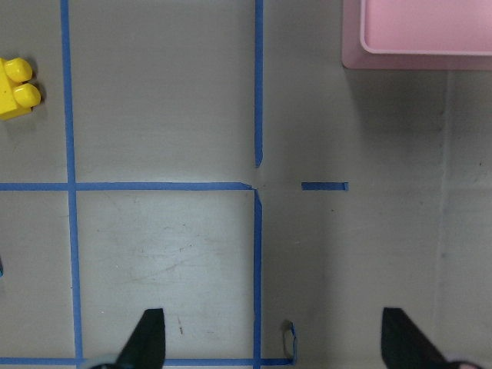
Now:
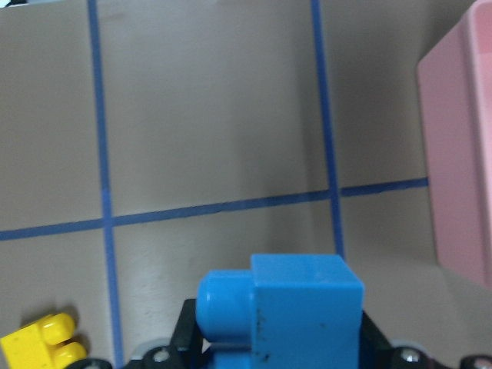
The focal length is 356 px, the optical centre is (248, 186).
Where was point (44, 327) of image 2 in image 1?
[7, 64]
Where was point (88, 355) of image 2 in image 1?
[43, 101]
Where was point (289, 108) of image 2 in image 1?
out of view
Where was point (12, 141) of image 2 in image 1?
out of view
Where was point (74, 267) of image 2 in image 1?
[35, 28]
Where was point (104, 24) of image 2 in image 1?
out of view
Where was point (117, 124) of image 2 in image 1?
out of view
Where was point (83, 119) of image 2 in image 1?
out of view
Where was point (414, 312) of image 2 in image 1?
[315, 103]
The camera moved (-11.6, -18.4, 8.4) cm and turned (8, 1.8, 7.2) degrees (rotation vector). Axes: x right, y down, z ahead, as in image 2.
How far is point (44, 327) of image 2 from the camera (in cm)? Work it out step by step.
Match in image 1: (7, 64)
Lens distortion: small
With the camera's turn undone = (7, 64) rotated by (-8, -1.8, -7.2) degrees = (-12, 146)
Parallax in y = 146 - 327 = -181 px
Pixels from centre = 146 - 186 = -40 px
Depth = (focal length · move down - pixels from centre · move ahead) / parallax = (356 · (-18.4) - (-40) · 8.4) / (-181) = (-6550.4 - (-336)) / (-181) = -6214.4 / (-181) = 34.3 cm
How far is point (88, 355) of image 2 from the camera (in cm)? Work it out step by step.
Match in image 1: (43, 101)
Lens distortion: small
With the camera's turn undone = (43, 101) rotated by (-8, -1.8, -7.2) degrees = (26, 178)
Parallax in y = 178 - 355 = -177 px
Pixels from centre = 178 - 186 = -8 px
Depth = (focal length · move down - pixels from centre · move ahead) / parallax = (356 · (-18.4) - (-8) · 8.4) / (-177) = (-6550.4 - (-67.2)) / (-177) = -6483.2 / (-177) = 36.6 cm
